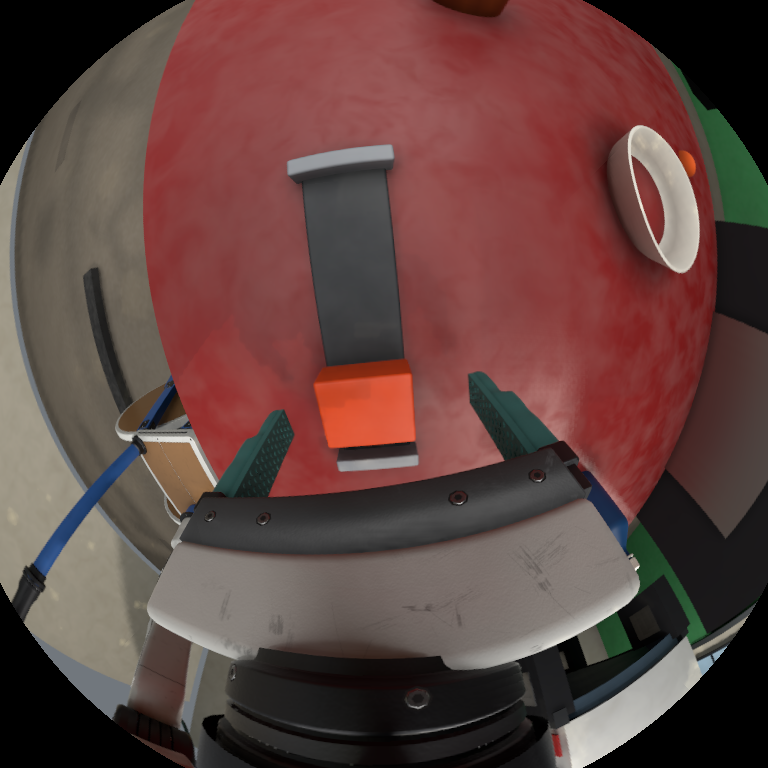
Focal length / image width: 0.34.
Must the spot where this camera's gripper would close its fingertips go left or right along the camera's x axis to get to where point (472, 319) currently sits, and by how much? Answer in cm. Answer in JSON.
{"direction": "right", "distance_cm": 6.6}

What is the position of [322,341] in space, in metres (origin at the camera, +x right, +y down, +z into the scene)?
(-0.042, -0.029, 0.172)

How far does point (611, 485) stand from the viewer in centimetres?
26.4

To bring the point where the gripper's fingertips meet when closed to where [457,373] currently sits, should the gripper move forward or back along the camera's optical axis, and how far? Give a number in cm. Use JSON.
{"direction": "forward", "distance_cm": 3.5}

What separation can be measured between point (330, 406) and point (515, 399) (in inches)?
4.03

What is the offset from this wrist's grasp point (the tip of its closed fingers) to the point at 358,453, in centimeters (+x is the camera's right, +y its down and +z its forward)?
(-1.6, 4.2, 5.1)

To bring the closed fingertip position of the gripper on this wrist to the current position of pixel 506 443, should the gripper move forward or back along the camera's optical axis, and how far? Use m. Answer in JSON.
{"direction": "back", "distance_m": 0.056}

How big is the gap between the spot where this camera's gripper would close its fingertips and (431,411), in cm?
6.4

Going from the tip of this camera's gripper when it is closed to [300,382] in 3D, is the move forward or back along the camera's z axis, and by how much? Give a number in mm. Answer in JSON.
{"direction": "forward", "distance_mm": 36}

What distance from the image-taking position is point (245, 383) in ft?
0.614

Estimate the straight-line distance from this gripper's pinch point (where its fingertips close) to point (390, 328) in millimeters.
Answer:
53

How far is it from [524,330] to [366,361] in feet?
0.394

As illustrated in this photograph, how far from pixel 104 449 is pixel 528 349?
11.116 feet

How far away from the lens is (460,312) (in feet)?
0.554

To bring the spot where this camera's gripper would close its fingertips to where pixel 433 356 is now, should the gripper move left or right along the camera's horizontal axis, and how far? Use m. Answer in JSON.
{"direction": "right", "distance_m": 0.040}

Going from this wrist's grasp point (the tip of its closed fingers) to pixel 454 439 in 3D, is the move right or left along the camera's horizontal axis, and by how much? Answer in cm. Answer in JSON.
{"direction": "right", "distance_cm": 6.4}

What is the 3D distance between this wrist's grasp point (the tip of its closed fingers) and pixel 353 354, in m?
0.044

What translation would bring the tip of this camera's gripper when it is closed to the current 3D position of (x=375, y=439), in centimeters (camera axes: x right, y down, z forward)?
(-0.1, 2.2, 1.1)

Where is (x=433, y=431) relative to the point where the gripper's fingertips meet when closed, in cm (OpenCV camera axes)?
(4.5, 2.5, 5.5)

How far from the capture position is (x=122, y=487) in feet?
5.736
